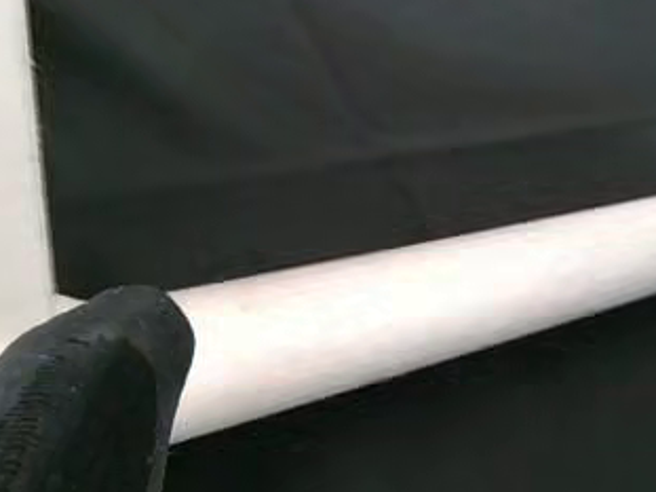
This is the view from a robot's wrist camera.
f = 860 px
Along the camera's viewing axis, point <176, 1> is 0.398m out.
From the viewpoint of this photo, point <462, 393> is 0.265m away.
In camera coordinates, point <334, 313> has a depth of 0.228m.
From the viewpoint of this photo, point <486, 391> is 0.266m away.
